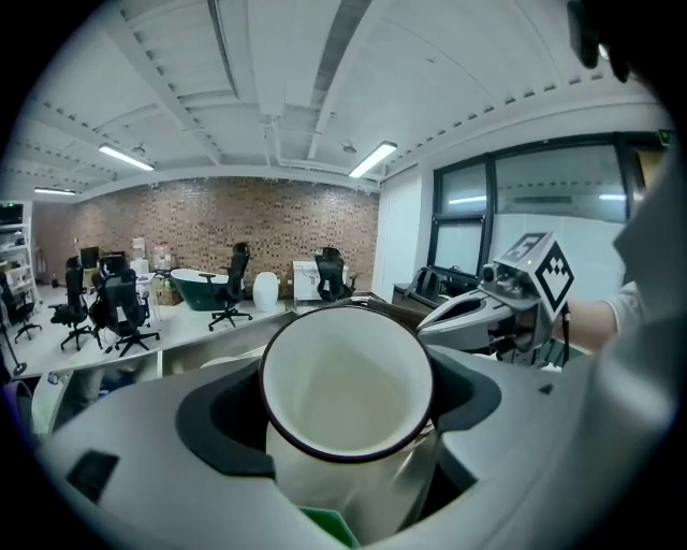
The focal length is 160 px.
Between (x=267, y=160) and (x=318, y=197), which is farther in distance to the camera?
(x=318, y=197)

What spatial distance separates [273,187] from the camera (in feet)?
9.27

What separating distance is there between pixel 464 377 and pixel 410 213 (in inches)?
120.22

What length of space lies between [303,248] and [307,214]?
28.18 inches

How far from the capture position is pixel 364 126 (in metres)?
1.82

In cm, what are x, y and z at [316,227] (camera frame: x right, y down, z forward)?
(-64.5, -97.2, 329.1)

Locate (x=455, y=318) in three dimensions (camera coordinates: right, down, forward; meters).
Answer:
(0.118, 0.049, 0.155)

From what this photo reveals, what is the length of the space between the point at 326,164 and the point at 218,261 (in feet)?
9.10

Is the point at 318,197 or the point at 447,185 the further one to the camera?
the point at 318,197

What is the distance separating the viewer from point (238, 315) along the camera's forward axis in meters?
2.24

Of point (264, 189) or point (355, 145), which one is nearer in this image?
point (355, 145)

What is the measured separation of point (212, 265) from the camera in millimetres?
2669

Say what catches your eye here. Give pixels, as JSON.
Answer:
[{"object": "cup", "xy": [346, 376]}]

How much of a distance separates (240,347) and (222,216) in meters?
3.35

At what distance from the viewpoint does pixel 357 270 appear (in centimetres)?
386.4

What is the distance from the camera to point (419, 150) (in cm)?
217.2

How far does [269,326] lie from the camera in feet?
1.29

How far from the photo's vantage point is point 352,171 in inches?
101.55
